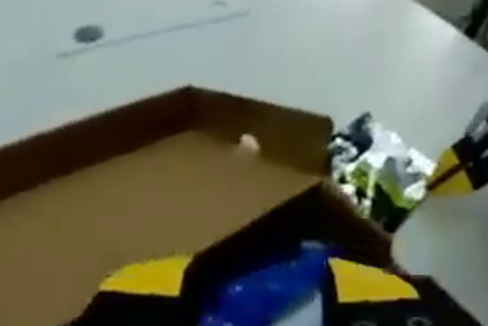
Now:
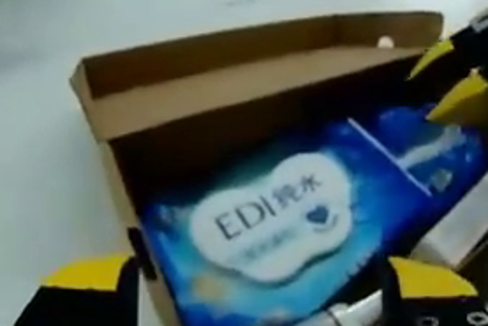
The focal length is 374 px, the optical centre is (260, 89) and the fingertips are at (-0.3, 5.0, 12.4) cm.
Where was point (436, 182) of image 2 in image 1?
out of view
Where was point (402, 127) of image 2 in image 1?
[252, 304]
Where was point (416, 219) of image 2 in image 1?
out of view
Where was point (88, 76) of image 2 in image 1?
out of view
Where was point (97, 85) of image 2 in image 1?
out of view
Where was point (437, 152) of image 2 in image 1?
out of view
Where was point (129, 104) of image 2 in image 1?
out of view
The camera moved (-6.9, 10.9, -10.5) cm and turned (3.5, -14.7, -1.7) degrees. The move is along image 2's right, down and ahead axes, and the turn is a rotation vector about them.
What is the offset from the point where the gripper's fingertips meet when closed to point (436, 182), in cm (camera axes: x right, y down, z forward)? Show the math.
In image 1: out of view, so can't triangulate
Depth by eye ≈ 24.5 cm
Right of the camera ≈ 12.7 cm
Down from the camera ≈ 6.8 cm
From the fingertips = (right, down, depth) − fingertips = (12.7, 6.8, 24.5) − (-0.3, 5.0, 12.4) = (13.0, 1.8, 12.1) cm
Between the fingers? no
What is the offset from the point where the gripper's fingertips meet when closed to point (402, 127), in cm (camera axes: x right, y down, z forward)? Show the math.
In image 1: (252, 304)
Lens distortion: too large to triangulate
Depth by eye ≈ 28.6 cm
Right of the camera ≈ 11.5 cm
Down from the camera ≈ 3.1 cm
From the fingertips = (right, down, depth) − fingertips = (11.5, 3.1, 28.6) − (-0.3, 5.0, 12.4) = (11.8, -1.9, 16.2) cm
Between the fingers? no
